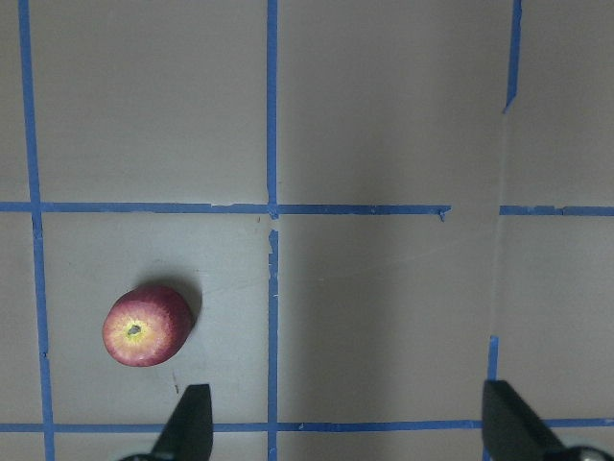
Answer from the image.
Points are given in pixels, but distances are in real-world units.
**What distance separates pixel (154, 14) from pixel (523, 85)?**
372 mm

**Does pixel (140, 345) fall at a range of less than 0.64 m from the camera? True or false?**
True

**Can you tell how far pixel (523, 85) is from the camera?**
450 mm

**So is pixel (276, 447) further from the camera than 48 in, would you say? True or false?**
False

